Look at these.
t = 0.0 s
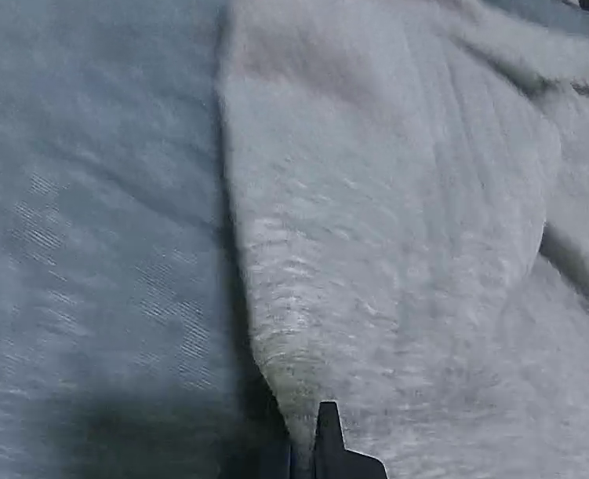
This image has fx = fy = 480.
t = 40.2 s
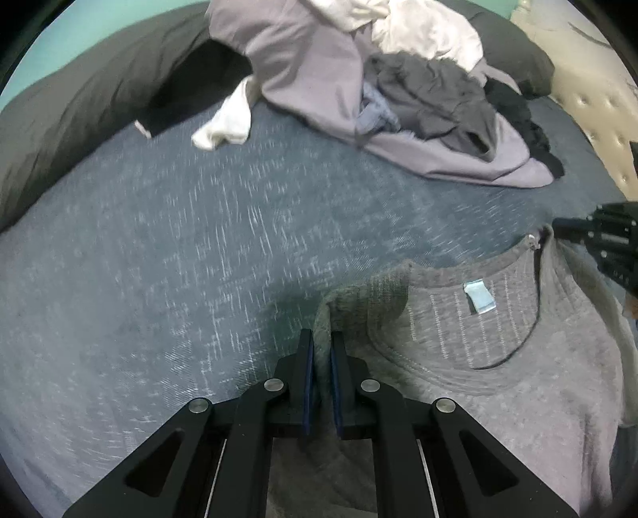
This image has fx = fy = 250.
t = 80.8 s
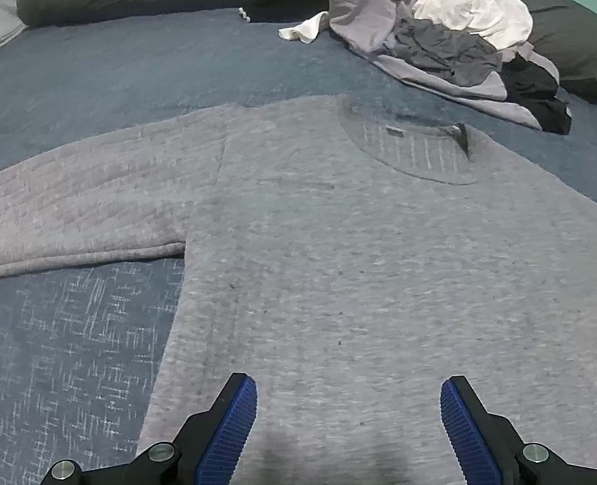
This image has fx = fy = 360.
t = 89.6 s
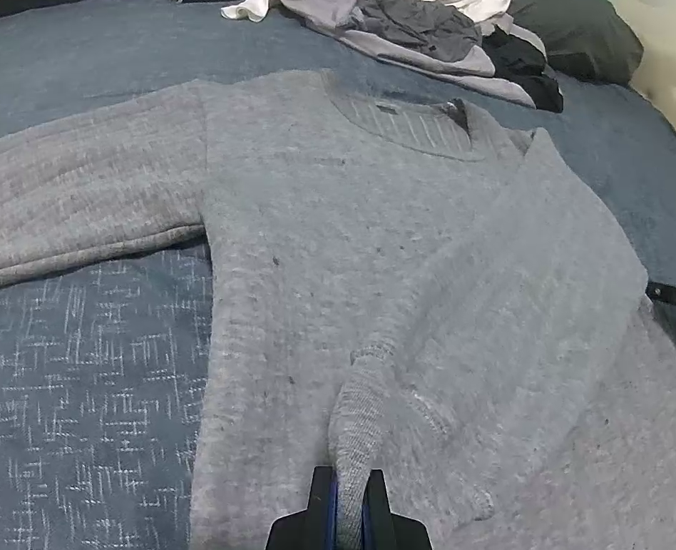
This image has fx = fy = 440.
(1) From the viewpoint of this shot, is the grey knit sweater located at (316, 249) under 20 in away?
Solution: yep
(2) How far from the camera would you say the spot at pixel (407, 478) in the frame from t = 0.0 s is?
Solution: approx. 5.8 in
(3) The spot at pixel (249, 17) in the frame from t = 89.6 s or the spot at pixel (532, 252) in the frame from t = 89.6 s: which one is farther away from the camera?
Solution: the spot at pixel (249, 17) in the frame from t = 89.6 s
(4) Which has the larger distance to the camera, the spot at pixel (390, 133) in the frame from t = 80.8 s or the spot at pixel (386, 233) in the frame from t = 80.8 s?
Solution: the spot at pixel (390, 133) in the frame from t = 80.8 s
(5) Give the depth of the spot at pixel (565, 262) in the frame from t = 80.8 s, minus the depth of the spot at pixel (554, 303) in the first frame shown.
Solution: 3.5 in
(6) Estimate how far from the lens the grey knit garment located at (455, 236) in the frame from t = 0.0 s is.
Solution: approx. 7.4 in
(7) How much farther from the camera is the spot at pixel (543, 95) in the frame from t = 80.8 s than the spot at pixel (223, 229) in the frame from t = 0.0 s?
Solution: 14.5 in
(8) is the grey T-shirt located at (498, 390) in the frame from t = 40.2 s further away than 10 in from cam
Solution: nope
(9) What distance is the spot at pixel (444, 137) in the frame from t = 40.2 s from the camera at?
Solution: approx. 8.8 in
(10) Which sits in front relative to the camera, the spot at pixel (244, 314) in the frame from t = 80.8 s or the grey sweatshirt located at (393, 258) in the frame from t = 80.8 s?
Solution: the spot at pixel (244, 314) in the frame from t = 80.8 s
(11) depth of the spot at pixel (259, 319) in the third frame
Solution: approx. 9.3 in
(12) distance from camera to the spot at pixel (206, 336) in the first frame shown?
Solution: approx. 6.9 in
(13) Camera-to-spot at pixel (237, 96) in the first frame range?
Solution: approx. 7.9 in
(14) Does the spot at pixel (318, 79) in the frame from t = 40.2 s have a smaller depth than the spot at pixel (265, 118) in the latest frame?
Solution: yep
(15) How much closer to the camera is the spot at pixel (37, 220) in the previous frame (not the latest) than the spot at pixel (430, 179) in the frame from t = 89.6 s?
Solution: 3.8 in
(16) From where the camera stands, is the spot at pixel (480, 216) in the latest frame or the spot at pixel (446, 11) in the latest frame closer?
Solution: the spot at pixel (480, 216) in the latest frame
